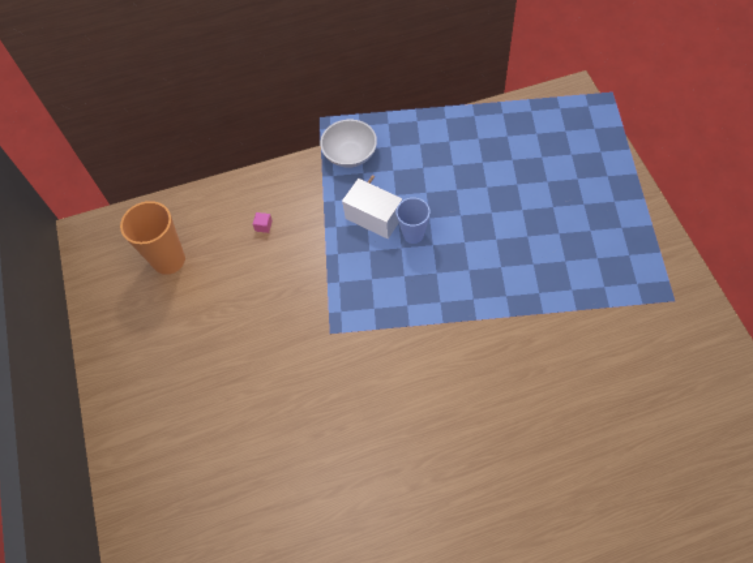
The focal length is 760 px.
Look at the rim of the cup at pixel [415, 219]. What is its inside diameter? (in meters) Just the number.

0.04

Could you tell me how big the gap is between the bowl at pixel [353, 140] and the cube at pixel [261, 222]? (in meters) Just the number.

0.13

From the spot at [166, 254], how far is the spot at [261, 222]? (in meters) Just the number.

0.15

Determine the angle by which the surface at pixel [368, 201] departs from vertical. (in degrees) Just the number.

90

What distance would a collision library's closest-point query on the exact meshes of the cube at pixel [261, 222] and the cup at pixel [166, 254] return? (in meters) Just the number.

0.11

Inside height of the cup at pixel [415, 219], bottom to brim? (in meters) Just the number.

0.06

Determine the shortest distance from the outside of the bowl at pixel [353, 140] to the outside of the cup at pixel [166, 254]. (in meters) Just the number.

0.25

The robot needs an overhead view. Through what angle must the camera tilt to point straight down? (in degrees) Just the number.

27

